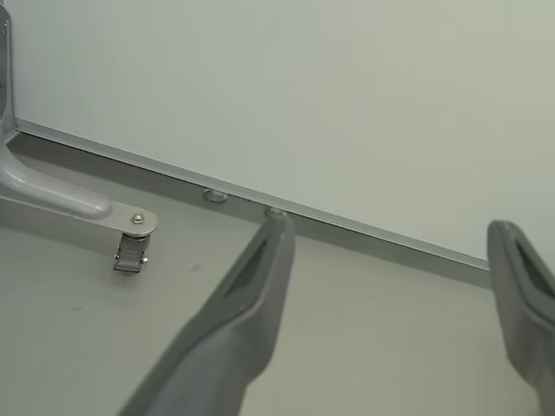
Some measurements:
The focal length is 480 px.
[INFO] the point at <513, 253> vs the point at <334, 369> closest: The point at <513, 253>.
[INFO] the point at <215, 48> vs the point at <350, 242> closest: The point at <215, 48>.
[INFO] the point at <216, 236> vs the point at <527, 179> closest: The point at <527, 179>.
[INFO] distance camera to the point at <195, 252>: 779 millimeters.
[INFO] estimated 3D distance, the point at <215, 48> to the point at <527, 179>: 493 millimeters.
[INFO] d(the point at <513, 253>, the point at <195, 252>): 711 millimeters.
